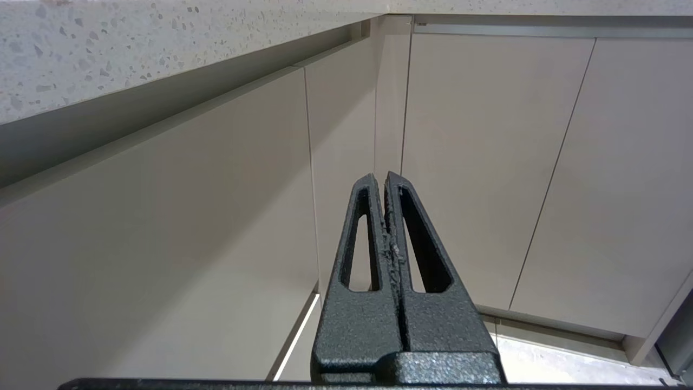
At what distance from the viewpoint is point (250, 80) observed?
0.355 meters

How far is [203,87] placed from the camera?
0.294 meters

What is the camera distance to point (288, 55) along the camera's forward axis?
416mm

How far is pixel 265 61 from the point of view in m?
0.372

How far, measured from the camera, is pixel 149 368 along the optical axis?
0.864ft

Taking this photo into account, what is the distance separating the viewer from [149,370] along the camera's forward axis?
0.867ft
